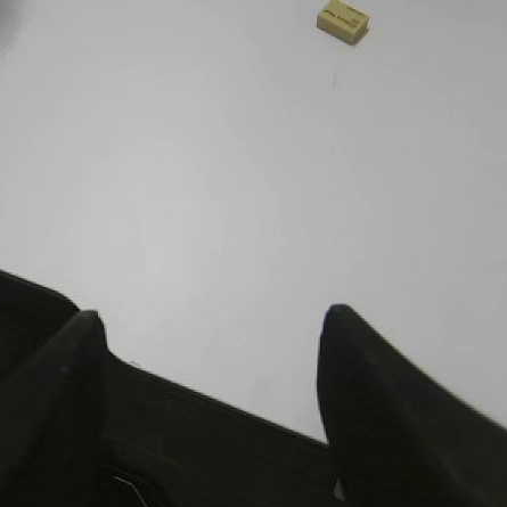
the yellow eraser block near (338, 18) span across:
2.2 centimetres
the yellow eraser block near (338, 18) longest dimension:
3.5 centimetres
the yellow eraser block near (338, 18) depth (from camera):
39.7 centimetres
